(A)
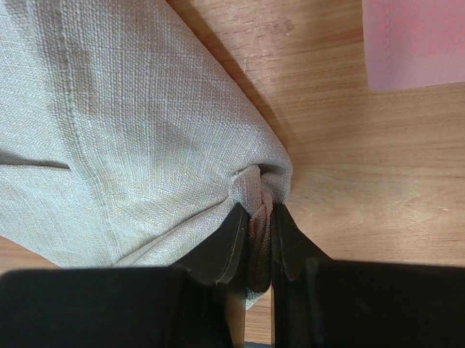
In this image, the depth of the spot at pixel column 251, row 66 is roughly 12 cm.
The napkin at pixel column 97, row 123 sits 15 cm from the camera.
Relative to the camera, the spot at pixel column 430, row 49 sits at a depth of 7 cm.
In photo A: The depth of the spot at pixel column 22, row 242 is 25 cm.
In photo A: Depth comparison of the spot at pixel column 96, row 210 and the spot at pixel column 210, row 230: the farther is the spot at pixel column 96, row 210.
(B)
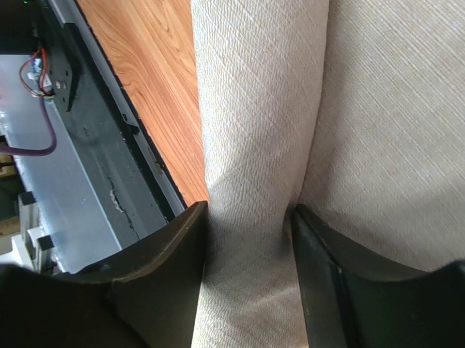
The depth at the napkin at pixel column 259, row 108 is 11 cm.
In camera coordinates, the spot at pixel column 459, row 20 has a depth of 9 cm.
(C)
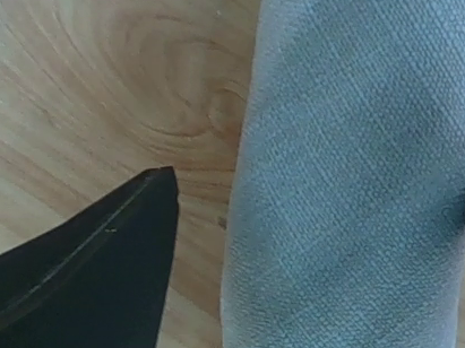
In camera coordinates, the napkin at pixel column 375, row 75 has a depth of 13 cm.
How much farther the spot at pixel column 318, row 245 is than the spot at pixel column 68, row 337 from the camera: 4 cm.
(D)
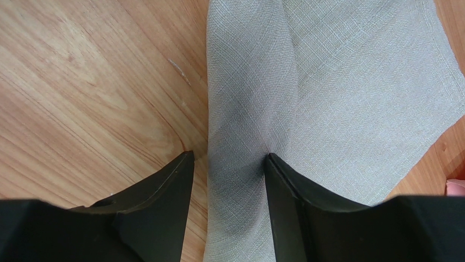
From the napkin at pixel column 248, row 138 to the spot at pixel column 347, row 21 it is 10 cm.
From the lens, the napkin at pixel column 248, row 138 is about 15 cm away.
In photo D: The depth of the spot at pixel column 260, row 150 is 15 cm.
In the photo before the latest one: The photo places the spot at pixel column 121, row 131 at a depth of 17 cm.
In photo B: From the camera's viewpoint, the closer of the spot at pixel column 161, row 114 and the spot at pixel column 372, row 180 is the spot at pixel column 372, row 180.
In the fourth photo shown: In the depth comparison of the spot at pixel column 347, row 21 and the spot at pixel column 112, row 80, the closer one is the spot at pixel column 112, row 80.
